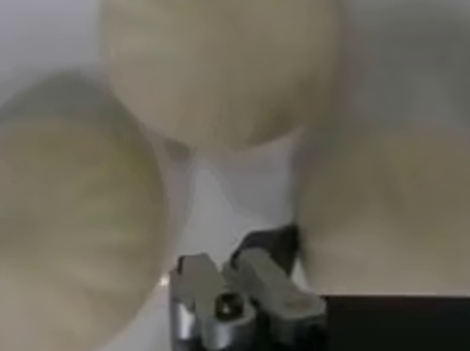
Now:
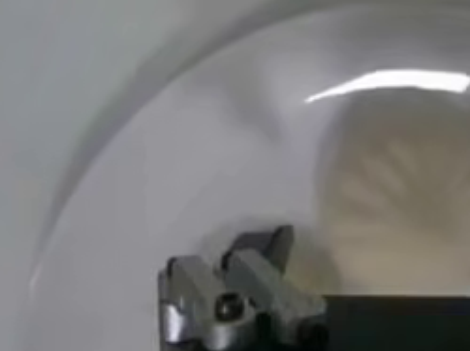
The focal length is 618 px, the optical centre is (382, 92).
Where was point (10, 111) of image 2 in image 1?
out of view
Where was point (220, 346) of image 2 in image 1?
on the gripper
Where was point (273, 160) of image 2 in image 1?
out of view
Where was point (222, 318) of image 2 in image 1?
on the gripper
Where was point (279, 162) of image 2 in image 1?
out of view
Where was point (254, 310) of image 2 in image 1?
on the gripper
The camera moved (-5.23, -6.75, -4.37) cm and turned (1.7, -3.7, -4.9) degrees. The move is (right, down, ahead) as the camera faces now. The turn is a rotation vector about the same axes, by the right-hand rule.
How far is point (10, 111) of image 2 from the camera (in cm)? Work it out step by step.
In image 1: out of view, so can't triangulate
Depth ≈ 27.1 cm
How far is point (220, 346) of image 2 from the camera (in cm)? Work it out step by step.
In image 1: it moves with the camera, so can't triangulate
Depth ≈ 13.8 cm
